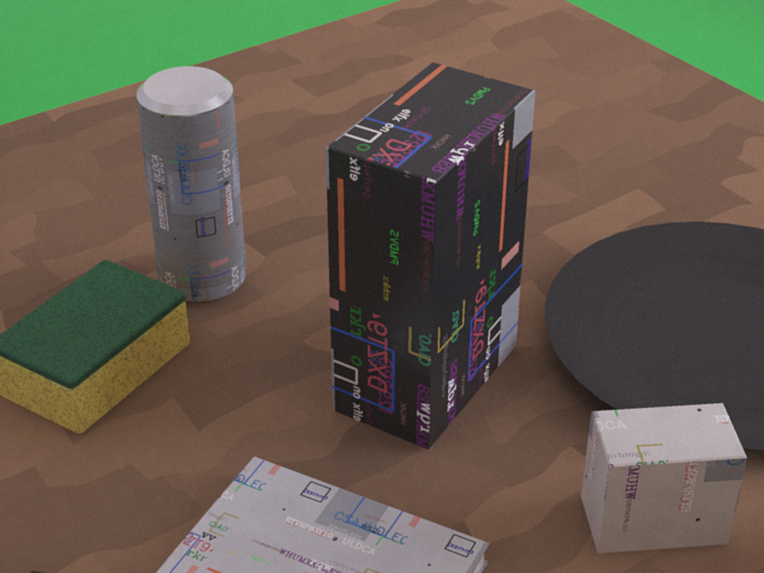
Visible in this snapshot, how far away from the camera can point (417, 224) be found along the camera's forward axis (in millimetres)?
639

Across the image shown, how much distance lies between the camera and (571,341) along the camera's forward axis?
77.0 centimetres

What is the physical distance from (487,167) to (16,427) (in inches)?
11.31

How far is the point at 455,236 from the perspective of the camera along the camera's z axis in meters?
0.659

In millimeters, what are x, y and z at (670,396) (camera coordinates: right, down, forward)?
(156, 59, 742)

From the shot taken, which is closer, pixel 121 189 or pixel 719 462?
pixel 719 462

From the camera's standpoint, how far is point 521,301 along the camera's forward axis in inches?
32.38

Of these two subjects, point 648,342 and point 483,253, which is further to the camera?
point 648,342

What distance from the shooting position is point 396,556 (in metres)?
0.641

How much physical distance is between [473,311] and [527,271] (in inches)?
5.65

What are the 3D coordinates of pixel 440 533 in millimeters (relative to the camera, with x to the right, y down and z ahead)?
(28, 118, 653)

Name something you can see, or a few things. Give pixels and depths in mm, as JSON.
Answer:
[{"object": "sponge", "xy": [92, 345], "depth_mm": 728}]

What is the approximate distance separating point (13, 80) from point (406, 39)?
69.78 inches

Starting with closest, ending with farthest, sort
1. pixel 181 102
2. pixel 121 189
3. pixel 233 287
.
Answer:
pixel 181 102, pixel 233 287, pixel 121 189

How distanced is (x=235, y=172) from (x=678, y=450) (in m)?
0.302

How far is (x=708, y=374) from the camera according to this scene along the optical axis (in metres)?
0.761

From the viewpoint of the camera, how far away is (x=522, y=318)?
0.808 meters

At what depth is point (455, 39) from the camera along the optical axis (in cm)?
110.3
